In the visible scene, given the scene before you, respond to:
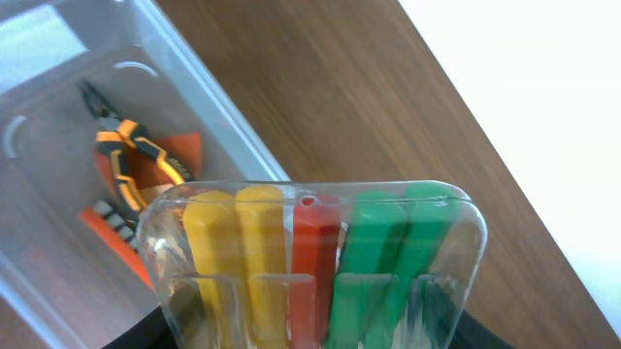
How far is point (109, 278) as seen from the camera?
29.2 cm

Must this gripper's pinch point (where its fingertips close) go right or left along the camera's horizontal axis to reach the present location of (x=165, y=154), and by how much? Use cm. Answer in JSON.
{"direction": "left", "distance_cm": 13.1}

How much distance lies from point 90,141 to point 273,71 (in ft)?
0.657

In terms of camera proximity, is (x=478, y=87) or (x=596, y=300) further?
(x=596, y=300)

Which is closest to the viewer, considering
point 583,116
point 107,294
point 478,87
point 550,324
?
point 107,294

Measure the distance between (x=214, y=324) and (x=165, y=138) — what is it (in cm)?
28.2

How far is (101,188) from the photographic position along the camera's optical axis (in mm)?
298

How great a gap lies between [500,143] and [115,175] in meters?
0.468

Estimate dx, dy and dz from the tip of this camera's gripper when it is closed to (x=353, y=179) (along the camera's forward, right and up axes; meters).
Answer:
(0.283, 0.055, 0.027)

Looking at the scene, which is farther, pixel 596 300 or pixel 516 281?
pixel 596 300

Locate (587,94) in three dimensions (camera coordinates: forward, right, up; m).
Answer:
(0.321, 0.289, 0.081)

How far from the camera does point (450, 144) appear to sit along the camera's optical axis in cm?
42.7

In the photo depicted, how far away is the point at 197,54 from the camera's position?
341 mm

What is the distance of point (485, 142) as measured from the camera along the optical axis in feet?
1.458

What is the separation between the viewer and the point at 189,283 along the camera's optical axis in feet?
0.229

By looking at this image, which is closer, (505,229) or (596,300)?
(505,229)

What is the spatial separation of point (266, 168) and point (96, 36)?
8.84 inches

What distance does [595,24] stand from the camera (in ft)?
0.941

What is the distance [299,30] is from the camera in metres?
0.380

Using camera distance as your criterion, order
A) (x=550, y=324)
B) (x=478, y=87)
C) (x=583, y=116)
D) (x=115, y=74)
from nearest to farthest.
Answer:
(x=115, y=74) → (x=583, y=116) → (x=478, y=87) → (x=550, y=324)

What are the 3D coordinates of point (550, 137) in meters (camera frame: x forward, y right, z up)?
(0.377, 0.294, 0.044)

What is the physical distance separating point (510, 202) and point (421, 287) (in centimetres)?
46.1

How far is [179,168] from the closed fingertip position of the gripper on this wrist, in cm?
23.0

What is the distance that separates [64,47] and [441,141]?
439 millimetres

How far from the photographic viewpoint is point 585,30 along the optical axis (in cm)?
29.4

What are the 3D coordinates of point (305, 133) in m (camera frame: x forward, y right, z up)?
(0.367, -0.003, 0.047)

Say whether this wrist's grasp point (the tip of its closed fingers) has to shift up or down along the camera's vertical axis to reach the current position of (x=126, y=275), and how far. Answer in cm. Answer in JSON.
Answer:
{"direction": "down", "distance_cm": 6.2}
